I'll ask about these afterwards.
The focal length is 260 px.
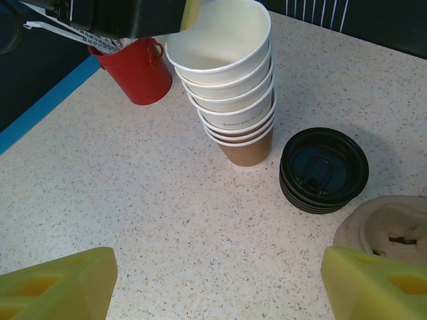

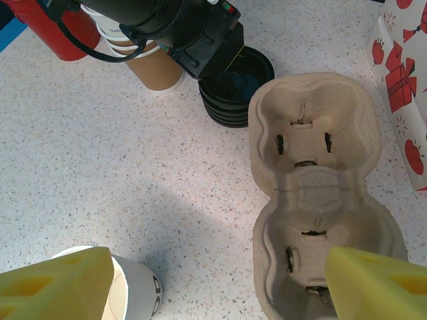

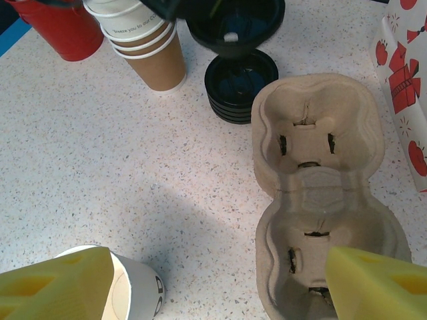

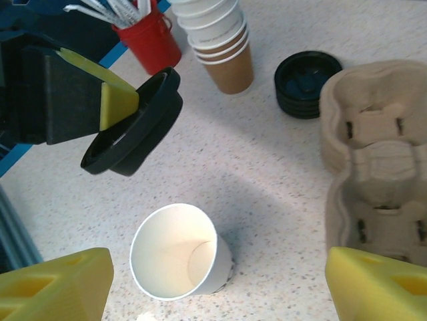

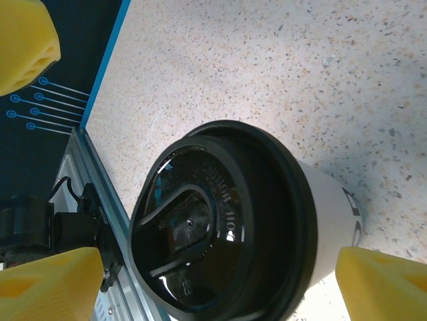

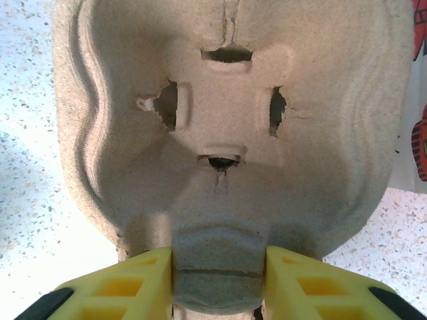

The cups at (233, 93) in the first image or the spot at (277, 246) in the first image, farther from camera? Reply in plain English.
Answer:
It's the spot at (277, 246) in the first image.
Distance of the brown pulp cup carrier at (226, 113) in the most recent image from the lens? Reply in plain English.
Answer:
Somewhere near 12.2 cm.
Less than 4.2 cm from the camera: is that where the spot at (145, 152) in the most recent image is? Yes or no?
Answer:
No.
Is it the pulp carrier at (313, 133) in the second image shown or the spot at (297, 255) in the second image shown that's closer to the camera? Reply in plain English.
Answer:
Looks like the spot at (297, 255) in the second image shown.
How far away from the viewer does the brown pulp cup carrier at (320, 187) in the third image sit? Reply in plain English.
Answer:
Depth: 20.3 cm.
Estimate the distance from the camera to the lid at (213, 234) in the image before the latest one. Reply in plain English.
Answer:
Depth: 9.3 cm.
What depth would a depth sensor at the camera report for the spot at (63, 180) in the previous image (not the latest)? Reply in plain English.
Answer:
Approximately 59.6 cm.
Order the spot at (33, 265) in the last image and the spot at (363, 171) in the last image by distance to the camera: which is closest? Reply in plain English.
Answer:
That would be the spot at (363, 171) in the last image.
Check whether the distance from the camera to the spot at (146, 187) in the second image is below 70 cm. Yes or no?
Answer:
Yes.
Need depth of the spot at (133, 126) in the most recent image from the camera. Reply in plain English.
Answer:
Depth: 9.5 cm.
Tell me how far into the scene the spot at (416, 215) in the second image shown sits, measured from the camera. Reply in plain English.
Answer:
27.5 cm from the camera.
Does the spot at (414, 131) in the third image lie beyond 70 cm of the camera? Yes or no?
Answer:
No.
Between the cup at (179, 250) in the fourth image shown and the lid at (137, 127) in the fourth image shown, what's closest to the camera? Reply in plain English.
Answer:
The lid, by the look of it.
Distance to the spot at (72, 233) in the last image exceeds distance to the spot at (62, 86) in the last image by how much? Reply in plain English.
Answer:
Close to 14.5 cm.
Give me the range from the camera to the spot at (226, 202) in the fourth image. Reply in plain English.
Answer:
Its depth is about 36.4 cm.
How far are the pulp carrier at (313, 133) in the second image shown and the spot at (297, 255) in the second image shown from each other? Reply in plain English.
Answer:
It comes to 11.8 cm.
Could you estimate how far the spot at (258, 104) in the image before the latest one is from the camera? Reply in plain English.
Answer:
Close to 24.0 cm.
